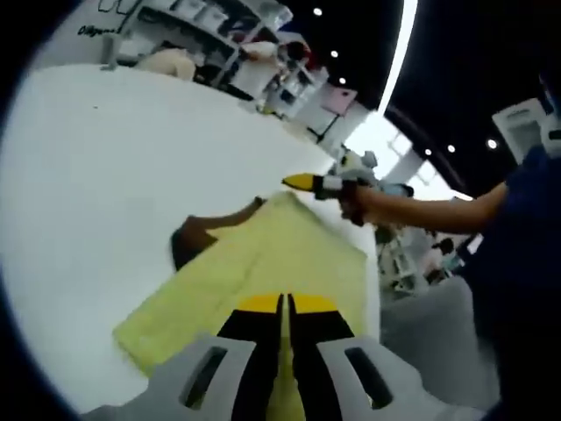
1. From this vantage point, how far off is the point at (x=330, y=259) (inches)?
11.2 in
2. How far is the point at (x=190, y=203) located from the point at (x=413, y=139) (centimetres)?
562.5 cm
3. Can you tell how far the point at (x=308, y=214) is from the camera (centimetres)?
35.9 cm
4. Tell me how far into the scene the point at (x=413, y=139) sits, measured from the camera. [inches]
156.9 in
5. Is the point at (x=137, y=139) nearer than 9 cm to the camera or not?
No
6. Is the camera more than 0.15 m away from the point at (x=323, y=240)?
Yes
